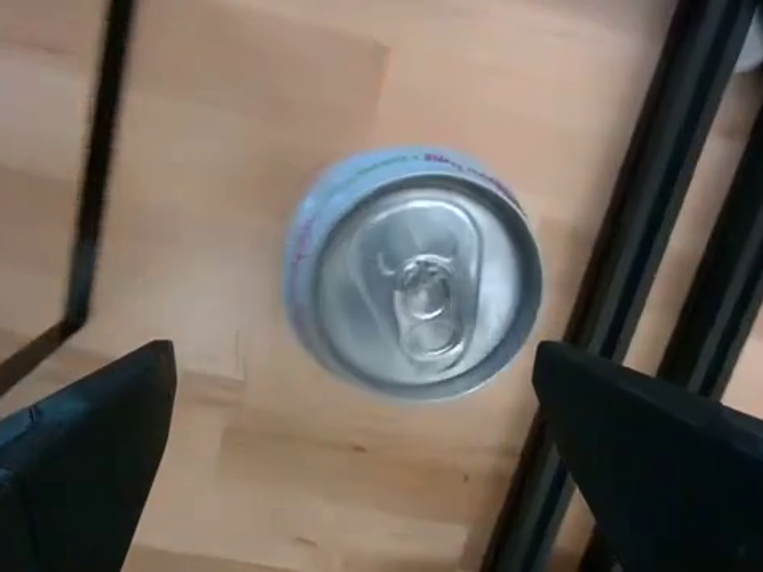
Zoomed in at the bottom of this image and scrolling up, which of the shelf leg at column 92, row 186 or the black rail at column 643, row 284 comes into view first?
the black rail

To switch this shot from landscape to portrait, suppose you rotate it a quarter turn to the left, counterclockwise. Would the black rail at column 643, row 284 then sit above or below the shelf leg at column 92, row 186?
above

If the camera's far clipping plane were pulled steadily inward, which of the can at column 415, row 271 or the black rail at column 643, row 284 would get clipped first?
the black rail

If a level laser beam moves upward across the image from its bottom, which of the shelf leg at column 92, row 186 or the black rail at column 643, row 284 does it cross first?
the black rail

Tapping the black rail at column 643, row 284 on its left side as the camera sees it: will that move the black rail at column 643, row 284 away from the can at column 415, row 271?
yes

Is it wrong to say that the shelf leg at column 92, row 186 sits left of the can at column 415, row 271 from the camera's point of view?
no

